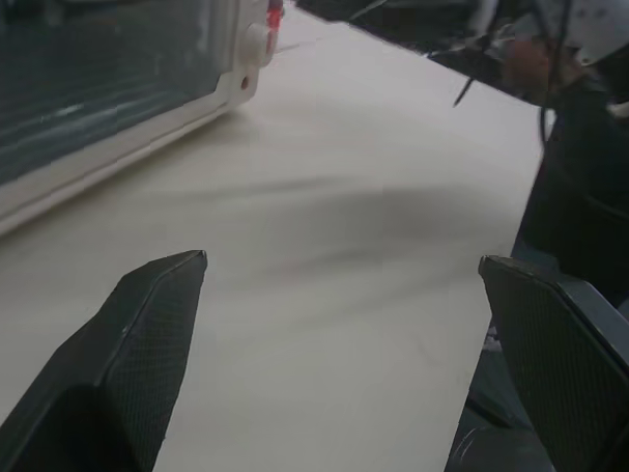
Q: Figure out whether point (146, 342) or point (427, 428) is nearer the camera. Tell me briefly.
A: point (146, 342)
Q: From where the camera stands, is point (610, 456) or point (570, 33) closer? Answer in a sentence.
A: That would be point (610, 456).
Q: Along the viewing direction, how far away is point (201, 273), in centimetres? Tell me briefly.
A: Around 9.7 centimetres.
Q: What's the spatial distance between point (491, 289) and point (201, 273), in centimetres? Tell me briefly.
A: Approximately 6.9 centimetres.
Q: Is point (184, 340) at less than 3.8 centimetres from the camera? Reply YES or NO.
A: NO
